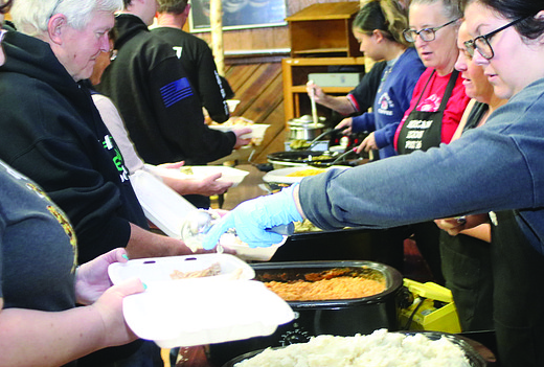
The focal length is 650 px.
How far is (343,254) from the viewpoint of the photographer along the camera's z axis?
219 cm

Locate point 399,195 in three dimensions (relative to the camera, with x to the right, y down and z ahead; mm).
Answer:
(235, 21, 1206)

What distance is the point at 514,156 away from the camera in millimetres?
1154

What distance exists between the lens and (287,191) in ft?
4.58

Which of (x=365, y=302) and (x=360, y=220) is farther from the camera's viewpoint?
(x=365, y=302)

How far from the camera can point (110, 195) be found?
166cm

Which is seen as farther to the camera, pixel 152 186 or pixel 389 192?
pixel 152 186

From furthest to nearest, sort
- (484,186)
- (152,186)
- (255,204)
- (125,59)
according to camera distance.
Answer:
1. (125,59)
2. (152,186)
3. (255,204)
4. (484,186)

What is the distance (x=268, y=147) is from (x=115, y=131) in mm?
5682

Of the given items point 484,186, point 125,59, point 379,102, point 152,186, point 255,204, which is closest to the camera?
point 484,186

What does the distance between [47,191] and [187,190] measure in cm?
99

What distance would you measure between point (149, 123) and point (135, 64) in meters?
0.29

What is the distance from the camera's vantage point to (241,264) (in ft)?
4.97

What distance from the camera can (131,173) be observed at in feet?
7.14

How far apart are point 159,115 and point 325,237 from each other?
4.22ft

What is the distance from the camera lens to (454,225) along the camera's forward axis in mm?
1972

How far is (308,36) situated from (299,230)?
430 centimetres

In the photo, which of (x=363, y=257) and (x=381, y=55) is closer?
(x=363, y=257)

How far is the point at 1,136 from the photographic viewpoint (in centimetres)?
151

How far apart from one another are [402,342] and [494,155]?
505mm

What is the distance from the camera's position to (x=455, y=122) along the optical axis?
8.64 ft

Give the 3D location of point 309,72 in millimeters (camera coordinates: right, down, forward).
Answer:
(356, -1062, 6230)

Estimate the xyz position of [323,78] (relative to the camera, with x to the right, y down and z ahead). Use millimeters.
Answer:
(476, -962, 5984)
